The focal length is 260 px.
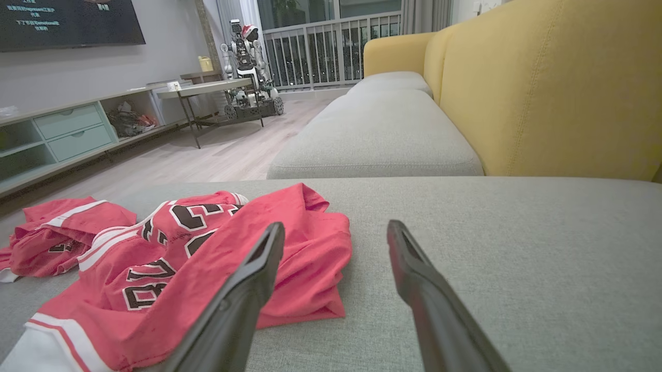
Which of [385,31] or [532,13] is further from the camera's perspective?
[385,31]

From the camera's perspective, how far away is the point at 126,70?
7.609 feet

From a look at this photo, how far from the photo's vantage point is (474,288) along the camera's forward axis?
0.221m

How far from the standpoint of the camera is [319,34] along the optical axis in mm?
3650

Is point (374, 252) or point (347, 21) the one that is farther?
point (347, 21)

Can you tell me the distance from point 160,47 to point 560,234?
11.834 ft

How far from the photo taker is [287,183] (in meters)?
0.487

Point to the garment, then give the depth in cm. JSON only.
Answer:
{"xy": [207, 248], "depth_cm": 23.8}

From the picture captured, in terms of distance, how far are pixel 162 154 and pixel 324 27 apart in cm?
289.1

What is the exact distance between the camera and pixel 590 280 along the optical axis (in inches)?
8.45

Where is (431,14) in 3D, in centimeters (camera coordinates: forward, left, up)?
(299.9, -120.0, 231.7)

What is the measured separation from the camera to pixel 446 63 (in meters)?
1.312

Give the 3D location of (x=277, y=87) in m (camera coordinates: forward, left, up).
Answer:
(4.189, 0.891, 1.978)

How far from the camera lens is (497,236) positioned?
272 mm

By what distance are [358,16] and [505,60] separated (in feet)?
12.041

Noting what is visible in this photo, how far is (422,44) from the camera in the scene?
2.373 meters

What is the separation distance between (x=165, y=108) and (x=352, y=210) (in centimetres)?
275.2

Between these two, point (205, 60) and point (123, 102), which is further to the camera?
point (205, 60)
